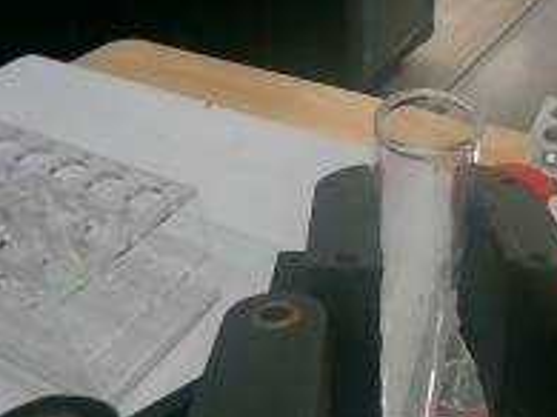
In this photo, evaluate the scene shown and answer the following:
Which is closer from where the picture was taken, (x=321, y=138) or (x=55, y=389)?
(x=55, y=389)

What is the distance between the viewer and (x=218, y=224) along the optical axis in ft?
1.26

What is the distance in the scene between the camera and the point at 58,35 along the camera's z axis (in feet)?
4.00

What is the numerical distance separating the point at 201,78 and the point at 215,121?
0.12 metres

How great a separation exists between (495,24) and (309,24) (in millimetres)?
1141

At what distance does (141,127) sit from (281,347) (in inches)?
17.08

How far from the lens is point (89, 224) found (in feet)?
0.92

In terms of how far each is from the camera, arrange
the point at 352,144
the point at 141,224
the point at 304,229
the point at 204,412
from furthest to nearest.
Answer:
the point at 352,144 → the point at 304,229 → the point at 141,224 → the point at 204,412

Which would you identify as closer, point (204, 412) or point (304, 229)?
point (204, 412)

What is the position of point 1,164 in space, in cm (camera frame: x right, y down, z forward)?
(-13.1, -2.1, 32.3)

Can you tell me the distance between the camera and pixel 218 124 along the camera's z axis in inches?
18.79

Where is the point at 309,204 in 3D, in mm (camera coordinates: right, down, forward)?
(21, -3, 391)

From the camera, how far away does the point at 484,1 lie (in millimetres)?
2552

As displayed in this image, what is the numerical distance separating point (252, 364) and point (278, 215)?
1.050ft

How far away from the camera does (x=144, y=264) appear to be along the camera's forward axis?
12.44 inches

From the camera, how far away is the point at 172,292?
12.77 inches

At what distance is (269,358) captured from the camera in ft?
0.21

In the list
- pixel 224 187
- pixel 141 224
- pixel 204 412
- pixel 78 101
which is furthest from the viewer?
pixel 78 101

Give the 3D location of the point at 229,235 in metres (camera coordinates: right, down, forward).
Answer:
(-0.027, 0.016, 0.374)

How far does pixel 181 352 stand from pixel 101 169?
0.312 ft

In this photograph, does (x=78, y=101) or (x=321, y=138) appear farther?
(x=78, y=101)

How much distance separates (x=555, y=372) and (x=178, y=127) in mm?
426

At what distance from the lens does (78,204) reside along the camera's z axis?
291 millimetres
